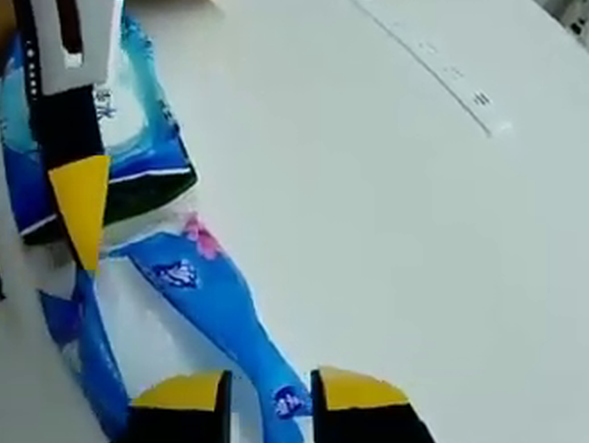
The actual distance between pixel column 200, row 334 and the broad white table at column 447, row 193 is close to 21.9cm.
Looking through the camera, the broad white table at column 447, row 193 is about 27.8cm away.
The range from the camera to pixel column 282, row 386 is 14.6cm.
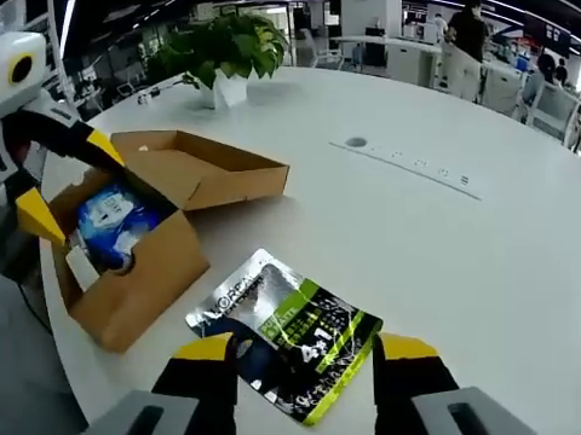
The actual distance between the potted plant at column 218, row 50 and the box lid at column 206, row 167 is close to 38.6cm.
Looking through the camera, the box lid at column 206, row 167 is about 39.4cm away.
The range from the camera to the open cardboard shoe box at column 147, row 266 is 21.0cm.
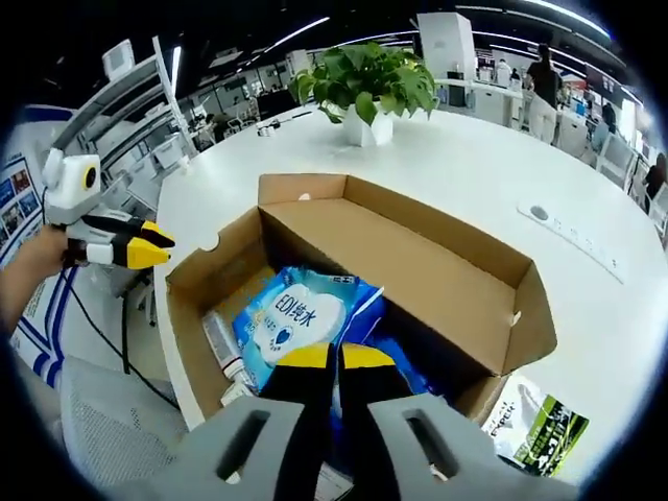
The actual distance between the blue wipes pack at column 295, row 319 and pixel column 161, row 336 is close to 28.7cm.
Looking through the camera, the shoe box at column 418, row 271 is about 17.9cm away.
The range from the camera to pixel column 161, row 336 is 24.9cm.
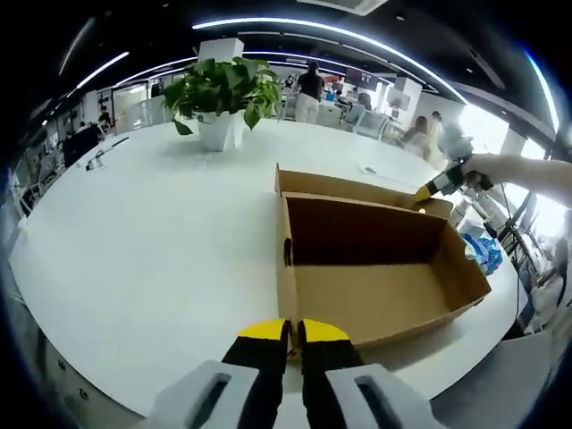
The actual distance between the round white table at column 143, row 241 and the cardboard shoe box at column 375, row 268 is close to 37.0cm.
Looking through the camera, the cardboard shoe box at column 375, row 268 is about 26.5cm away.
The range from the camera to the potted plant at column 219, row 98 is 34.0cm.
